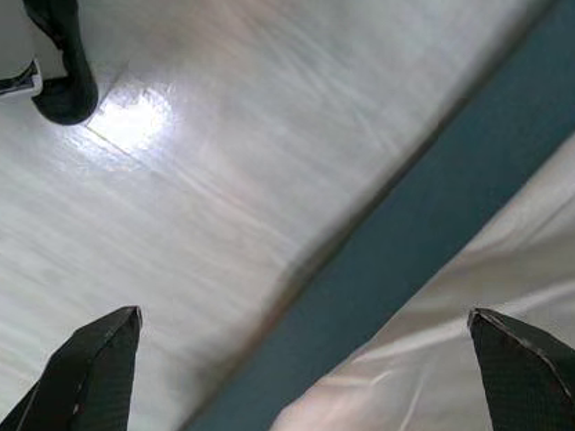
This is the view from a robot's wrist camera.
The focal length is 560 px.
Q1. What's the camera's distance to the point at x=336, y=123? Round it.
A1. Around 23 inches.

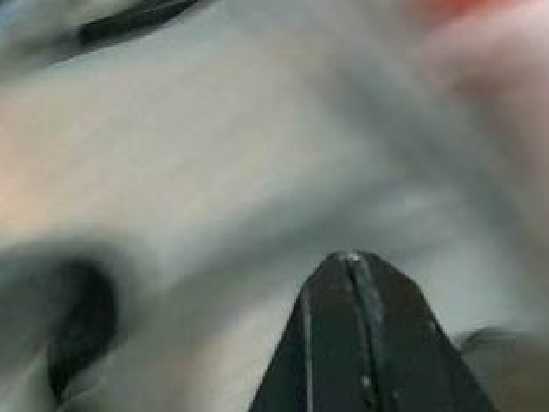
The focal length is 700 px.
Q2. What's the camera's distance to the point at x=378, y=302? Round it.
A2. Around 4 inches.

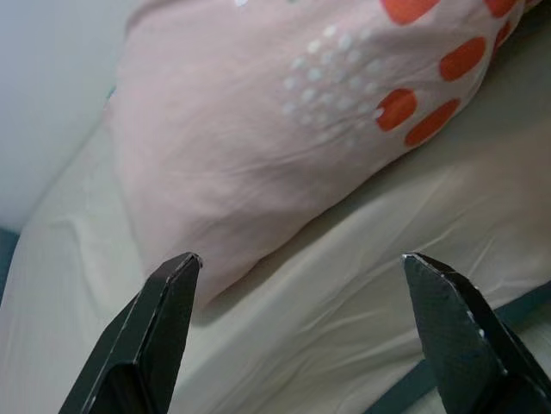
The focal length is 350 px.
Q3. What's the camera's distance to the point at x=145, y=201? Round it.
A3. Around 11 inches.

